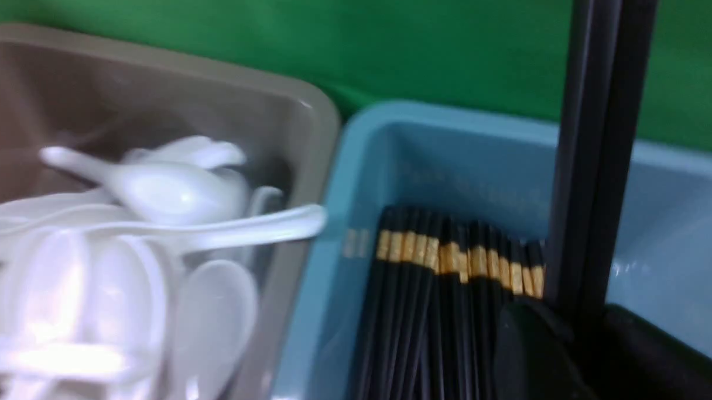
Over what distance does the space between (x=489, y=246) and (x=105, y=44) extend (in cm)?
26.2

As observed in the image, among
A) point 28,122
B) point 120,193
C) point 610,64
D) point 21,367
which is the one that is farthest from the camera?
point 28,122

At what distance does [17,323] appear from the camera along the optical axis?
0.251 metres

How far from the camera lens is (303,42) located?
0.962ft

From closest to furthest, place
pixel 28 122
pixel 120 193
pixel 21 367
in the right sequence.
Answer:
pixel 21 367 < pixel 120 193 < pixel 28 122

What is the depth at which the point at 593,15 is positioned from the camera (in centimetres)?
7.0

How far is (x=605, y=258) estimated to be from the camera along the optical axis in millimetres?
87

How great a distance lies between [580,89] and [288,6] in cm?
22.8

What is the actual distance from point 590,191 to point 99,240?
25.0 cm

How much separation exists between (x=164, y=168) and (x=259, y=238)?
74 mm

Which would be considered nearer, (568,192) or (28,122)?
(568,192)

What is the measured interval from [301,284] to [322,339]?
0.027 m

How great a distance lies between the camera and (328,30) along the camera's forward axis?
28.3 cm

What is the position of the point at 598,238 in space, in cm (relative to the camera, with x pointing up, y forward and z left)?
(-0.6, 8.5, -3.9)

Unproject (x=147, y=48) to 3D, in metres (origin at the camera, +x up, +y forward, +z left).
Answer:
(0.088, 0.316, 0.121)

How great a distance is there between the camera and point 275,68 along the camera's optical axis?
0.313 meters

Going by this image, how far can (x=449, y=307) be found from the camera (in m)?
0.317

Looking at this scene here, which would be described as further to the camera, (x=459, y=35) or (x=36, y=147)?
(x=36, y=147)

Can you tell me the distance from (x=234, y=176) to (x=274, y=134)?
3.9 centimetres

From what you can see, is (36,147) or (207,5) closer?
(207,5)

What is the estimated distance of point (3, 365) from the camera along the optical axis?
23.8cm

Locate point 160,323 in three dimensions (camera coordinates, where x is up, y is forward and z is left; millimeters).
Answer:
(-59, 255, 93)

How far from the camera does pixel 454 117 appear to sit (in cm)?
29.5
